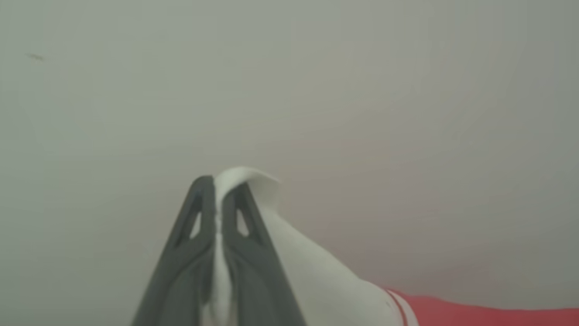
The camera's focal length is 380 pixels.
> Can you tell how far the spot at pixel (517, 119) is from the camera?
31.3 cm.
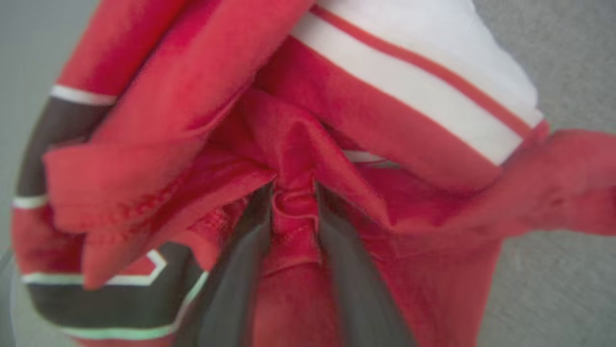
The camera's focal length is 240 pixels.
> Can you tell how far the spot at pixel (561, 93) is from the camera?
9.6 cm.
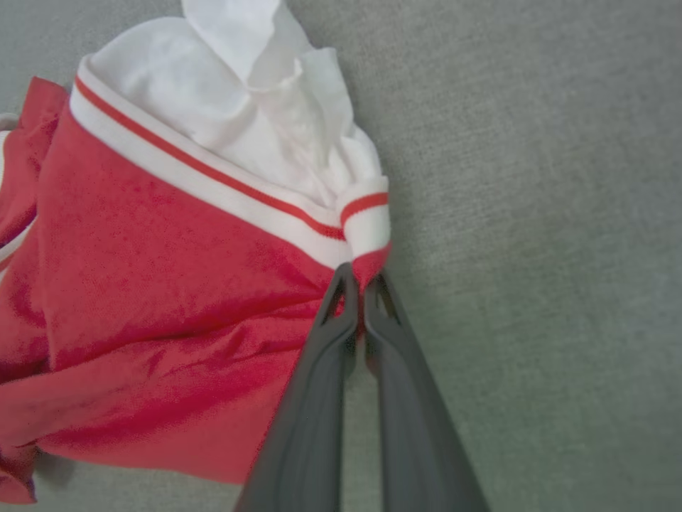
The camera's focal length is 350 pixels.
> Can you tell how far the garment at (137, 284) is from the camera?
14.8 cm.
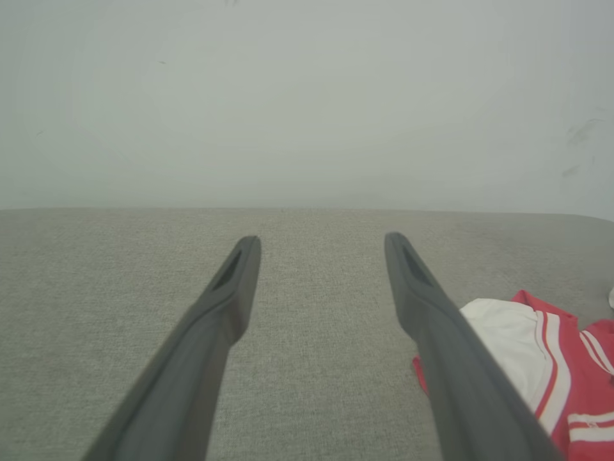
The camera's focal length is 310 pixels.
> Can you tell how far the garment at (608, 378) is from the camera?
19.8 cm.
